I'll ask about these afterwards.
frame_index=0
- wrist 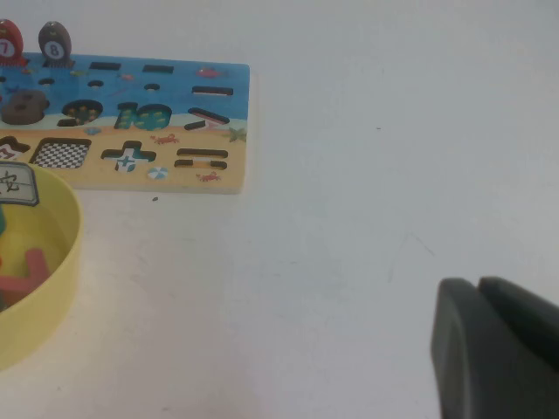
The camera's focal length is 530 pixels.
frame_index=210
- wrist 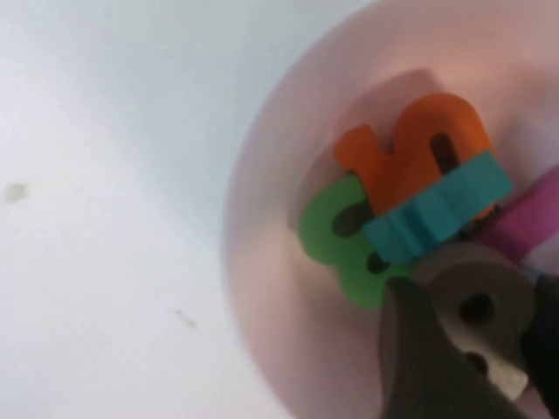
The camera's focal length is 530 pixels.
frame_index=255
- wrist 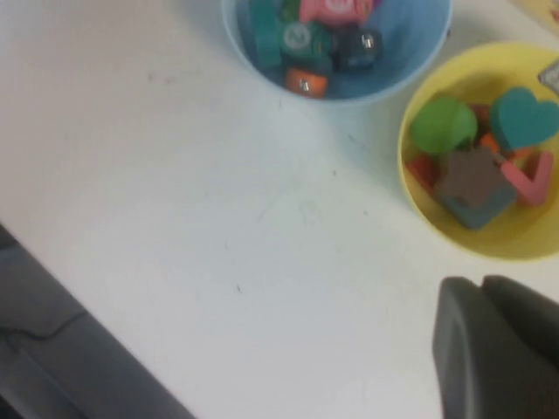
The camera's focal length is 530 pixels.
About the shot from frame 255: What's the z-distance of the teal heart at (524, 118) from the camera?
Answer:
~291 millimetres
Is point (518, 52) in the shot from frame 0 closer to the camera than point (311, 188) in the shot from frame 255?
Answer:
No
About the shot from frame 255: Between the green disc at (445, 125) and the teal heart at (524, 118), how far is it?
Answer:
~41 millimetres
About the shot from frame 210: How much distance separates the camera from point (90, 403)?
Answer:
~211 millimetres
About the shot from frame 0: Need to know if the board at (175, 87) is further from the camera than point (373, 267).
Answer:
Yes
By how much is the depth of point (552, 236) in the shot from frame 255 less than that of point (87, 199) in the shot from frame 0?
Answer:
49 millimetres
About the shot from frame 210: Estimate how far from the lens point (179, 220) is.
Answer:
~199 millimetres
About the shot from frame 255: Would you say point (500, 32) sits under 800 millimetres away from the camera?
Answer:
Yes
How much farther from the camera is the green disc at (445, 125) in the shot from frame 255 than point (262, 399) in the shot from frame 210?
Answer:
105 millimetres
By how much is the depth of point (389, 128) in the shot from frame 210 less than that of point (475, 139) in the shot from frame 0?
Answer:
250 millimetres
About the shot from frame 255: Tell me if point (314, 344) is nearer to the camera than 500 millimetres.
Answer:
Yes
